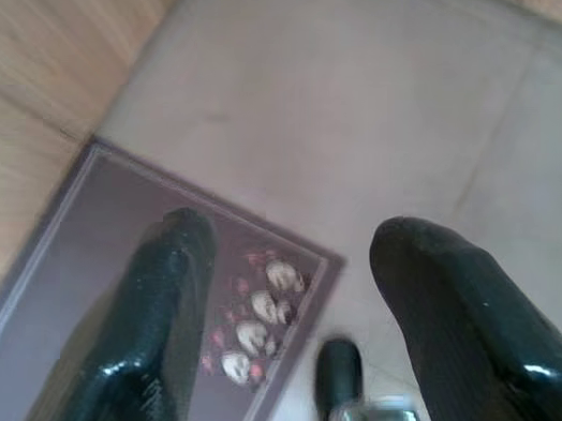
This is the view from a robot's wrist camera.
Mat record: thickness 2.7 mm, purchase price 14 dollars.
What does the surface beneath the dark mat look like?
It is a smooth, pale grey surface that looks like tiled flooring.
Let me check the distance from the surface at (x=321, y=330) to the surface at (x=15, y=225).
495 mm
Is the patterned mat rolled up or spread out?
The mat is spread out flat.
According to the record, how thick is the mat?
2.7 mm
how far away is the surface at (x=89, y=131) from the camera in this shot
704 mm
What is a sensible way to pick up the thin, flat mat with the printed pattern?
Pinch it by an edge
